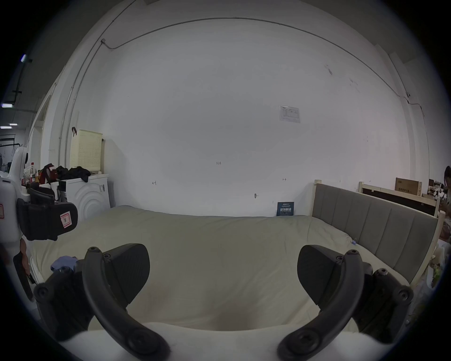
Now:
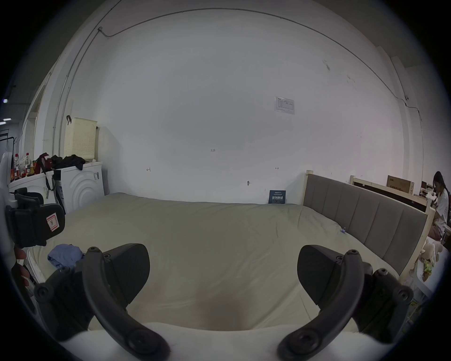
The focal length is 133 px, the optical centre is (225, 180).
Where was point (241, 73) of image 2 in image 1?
[244, 83]
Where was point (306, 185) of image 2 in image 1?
[314, 195]
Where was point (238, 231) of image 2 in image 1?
[245, 247]
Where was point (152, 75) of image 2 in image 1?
[156, 88]
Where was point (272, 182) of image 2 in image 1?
[279, 194]
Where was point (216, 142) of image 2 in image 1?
[221, 155]
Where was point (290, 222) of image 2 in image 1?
[299, 235]
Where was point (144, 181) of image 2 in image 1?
[150, 194]
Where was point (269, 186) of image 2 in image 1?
[277, 198]
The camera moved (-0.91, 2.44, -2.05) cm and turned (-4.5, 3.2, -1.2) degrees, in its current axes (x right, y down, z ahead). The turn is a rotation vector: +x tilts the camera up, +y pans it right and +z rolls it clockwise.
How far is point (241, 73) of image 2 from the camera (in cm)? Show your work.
Same point in image 1: (244, 83)
Lens distortion: too large to triangulate
Depth ~ 102.9 cm
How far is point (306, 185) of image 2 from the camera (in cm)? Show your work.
Same point in image 1: (314, 195)
Lens distortion: too large to triangulate
Depth ~ 114.5 cm
